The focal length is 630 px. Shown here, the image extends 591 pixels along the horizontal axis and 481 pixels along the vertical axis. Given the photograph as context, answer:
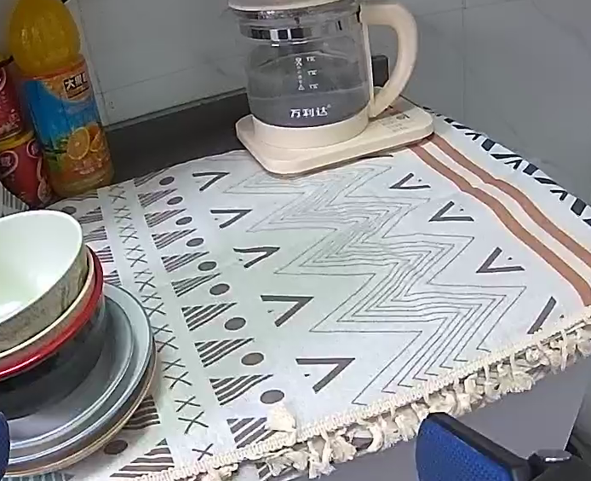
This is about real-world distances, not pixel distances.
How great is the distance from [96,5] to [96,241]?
11.47 inches

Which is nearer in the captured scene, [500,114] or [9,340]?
[9,340]

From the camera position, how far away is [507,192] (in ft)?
2.054

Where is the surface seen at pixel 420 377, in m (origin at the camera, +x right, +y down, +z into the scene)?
(0.092, 0.097, 0.448)

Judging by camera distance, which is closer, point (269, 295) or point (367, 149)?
point (269, 295)

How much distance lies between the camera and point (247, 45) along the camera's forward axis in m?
0.666

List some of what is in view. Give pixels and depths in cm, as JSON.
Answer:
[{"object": "plates", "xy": [124, 373], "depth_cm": 41.0}]

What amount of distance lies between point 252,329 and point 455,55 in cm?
63.0

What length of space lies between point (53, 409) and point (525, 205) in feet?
1.534

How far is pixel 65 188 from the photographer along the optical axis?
2.321 ft

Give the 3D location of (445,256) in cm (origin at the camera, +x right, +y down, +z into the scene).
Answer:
(13.3, 1.3, 55.4)

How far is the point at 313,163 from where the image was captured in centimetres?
68.9

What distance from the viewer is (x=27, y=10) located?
60.2 centimetres

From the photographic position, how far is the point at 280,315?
1.679ft

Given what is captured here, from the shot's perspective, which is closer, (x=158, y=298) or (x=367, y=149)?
(x=158, y=298)

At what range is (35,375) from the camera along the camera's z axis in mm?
361

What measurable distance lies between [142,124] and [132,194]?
120 mm

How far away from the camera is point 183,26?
0.754 metres
